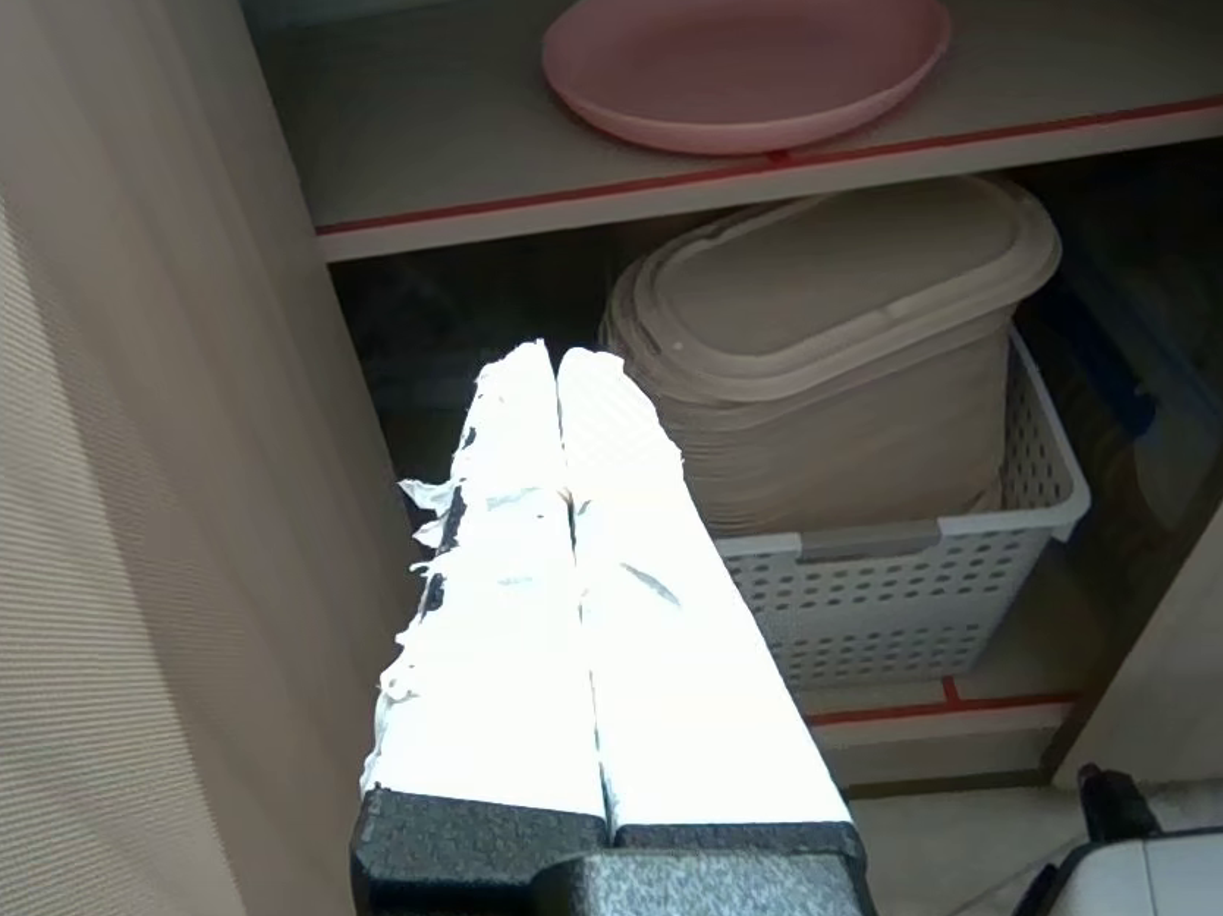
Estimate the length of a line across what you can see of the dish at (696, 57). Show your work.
True size ~ 19.3 cm
Endpoints: (543, 71), (951, 34)
Size in the image = sqrt((951 - 543)**2 + (71 - 34)**2) = 410 px
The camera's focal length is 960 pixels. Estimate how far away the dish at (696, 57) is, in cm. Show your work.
Distance = focal length * true size / size in the image = 960 * 19.3 / 410 = 45.2 cm
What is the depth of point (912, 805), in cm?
69.5
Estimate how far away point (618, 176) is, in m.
0.446
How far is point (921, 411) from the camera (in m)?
0.536
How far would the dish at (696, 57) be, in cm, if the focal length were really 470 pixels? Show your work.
Distance = focal length * true size / size in the image = 470 * 19.3 / 410 = 22.1 cm
